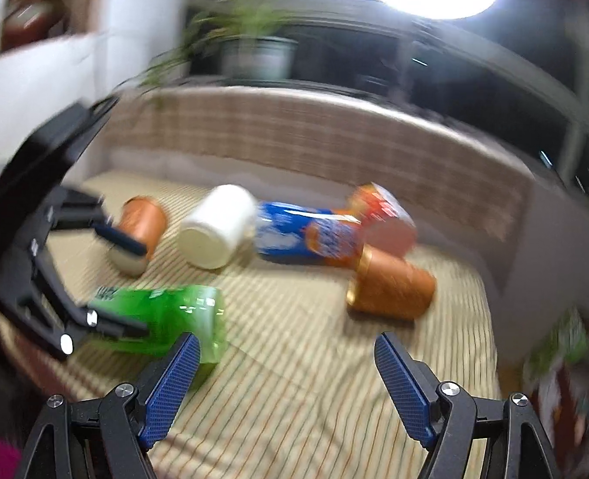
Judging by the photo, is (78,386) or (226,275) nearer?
(78,386)

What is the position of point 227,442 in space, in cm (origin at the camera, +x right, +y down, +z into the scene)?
(-4.9, 14.8, 15.0)

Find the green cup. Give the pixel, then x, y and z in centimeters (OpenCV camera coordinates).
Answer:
(161, 317), at (-9.8, 5.6, 17.5)

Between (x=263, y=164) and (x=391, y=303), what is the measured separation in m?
0.323

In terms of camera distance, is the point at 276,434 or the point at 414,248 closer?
the point at 276,434

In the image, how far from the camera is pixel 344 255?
32.4cm

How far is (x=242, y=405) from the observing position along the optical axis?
179mm

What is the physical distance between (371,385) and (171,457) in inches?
6.87

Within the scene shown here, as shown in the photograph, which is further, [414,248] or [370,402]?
[414,248]

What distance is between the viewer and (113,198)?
0.437 m

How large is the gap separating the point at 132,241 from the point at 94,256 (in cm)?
16.3

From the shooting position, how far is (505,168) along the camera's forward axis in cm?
30.2

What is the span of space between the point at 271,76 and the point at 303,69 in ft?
2.245

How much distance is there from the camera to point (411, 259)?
35.6 centimetres

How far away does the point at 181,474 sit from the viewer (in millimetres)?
120

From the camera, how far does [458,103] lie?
33.59 inches

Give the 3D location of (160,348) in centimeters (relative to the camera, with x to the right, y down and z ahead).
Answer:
(-10.3, 8.1, 17.4)

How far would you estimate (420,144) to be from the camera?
345 millimetres
